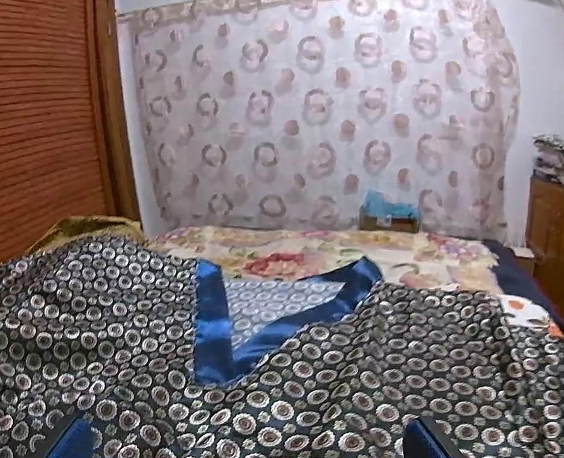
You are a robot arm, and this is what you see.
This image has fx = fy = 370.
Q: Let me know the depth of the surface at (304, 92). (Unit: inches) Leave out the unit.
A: 81
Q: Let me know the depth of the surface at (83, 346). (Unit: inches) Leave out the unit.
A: 12
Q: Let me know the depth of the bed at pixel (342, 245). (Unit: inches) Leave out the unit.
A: 52
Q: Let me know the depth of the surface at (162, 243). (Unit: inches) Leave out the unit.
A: 56
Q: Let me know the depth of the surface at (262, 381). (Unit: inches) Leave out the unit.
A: 11
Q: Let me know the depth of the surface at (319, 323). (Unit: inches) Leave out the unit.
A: 14
